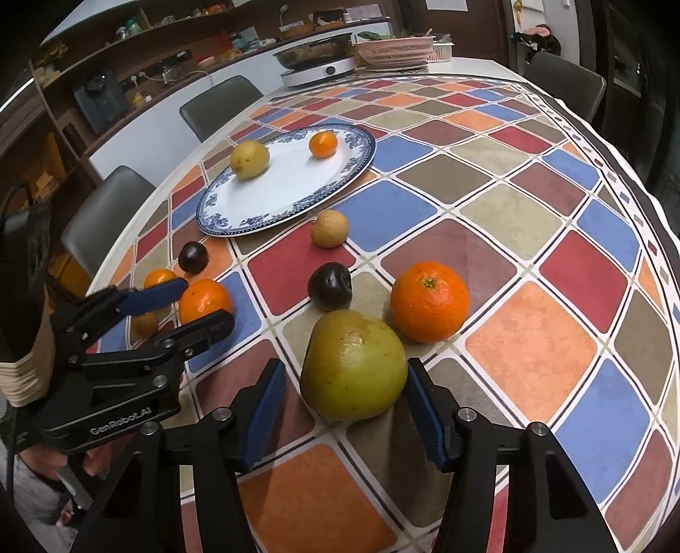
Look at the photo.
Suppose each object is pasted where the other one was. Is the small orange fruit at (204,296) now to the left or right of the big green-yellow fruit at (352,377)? right
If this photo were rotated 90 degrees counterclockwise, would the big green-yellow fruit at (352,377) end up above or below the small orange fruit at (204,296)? above
